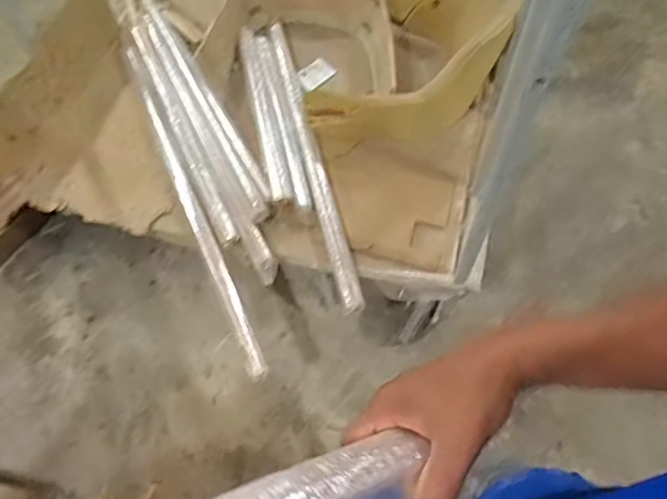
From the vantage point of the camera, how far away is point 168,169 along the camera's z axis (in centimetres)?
145.8

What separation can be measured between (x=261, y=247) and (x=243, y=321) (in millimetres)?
187

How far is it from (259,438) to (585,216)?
1.122 meters

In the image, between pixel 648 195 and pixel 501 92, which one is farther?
pixel 648 195

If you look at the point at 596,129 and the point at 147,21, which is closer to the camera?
the point at 147,21

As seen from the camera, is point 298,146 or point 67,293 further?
point 67,293

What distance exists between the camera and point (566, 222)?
1.648 metres

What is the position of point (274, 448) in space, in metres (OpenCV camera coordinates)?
(-0.145, 0.489, 1.374)

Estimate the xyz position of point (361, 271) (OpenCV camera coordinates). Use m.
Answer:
(0.065, 0.053, 1.329)

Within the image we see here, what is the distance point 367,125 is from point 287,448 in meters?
0.819

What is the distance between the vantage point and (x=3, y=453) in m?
1.399

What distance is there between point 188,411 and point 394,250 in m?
0.689

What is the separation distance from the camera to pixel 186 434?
144.3 centimetres

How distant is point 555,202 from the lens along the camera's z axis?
5.482 ft

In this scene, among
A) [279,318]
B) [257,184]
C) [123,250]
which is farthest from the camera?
[123,250]

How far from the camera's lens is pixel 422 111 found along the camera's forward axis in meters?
1.506

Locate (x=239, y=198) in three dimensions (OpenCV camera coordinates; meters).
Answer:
(-0.232, -0.126, 1.387)

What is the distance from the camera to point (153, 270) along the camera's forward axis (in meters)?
1.701

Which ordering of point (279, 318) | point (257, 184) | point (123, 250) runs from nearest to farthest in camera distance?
point (257, 184) < point (279, 318) < point (123, 250)

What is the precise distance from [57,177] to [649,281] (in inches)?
66.05

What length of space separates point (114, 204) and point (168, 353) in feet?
1.458

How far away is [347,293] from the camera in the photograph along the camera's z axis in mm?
1285

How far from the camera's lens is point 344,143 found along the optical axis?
4.656ft
